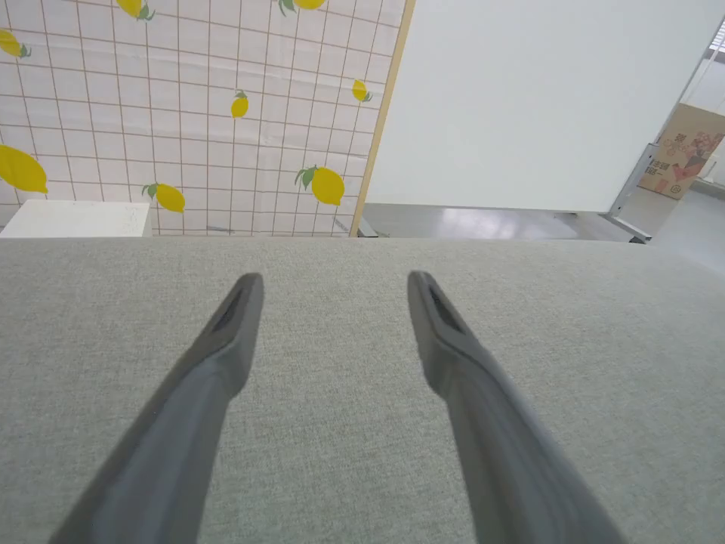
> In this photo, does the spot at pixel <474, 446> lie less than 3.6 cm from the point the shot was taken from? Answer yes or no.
no
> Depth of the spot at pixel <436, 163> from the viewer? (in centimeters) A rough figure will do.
110
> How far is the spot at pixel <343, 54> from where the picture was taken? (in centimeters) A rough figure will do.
67
